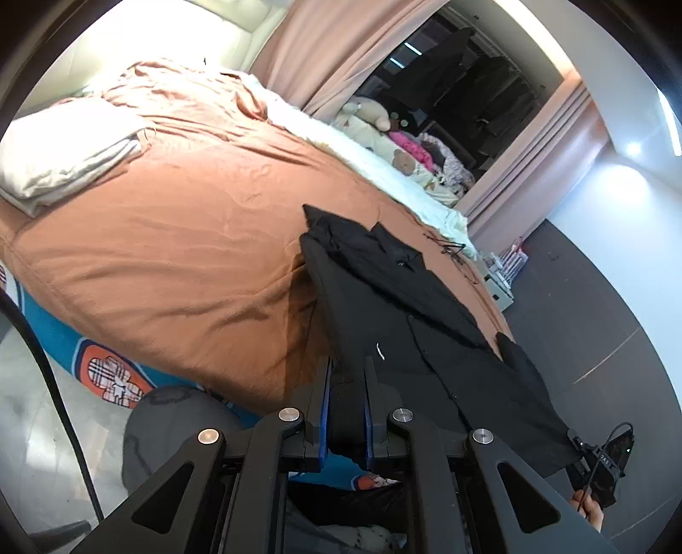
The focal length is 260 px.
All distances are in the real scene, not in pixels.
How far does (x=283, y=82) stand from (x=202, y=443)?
1877mm

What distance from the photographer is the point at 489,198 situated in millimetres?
1628

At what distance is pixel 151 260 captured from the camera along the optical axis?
25.2cm

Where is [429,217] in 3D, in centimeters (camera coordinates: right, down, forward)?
(44.2, -37.8, 122.5)

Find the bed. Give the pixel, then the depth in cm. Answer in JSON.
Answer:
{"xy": [178, 255], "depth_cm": 28.4}

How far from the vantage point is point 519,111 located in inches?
55.82

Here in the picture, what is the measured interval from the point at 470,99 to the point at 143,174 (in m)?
2.319

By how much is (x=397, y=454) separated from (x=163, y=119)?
0.778 meters

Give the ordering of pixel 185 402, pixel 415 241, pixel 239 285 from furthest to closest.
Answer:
pixel 415 241, pixel 239 285, pixel 185 402

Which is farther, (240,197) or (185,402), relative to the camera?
(240,197)

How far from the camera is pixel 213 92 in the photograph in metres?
0.579

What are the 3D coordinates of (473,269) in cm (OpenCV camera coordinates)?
(66.1, -11.5, 119.2)

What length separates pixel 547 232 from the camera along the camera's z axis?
167.3cm

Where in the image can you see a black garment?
(384,299)

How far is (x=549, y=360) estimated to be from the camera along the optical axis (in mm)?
1283

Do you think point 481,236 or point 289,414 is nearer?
point 289,414

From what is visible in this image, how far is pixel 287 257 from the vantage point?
1.367 ft

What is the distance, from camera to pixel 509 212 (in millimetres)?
1666

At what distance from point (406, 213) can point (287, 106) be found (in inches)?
36.58
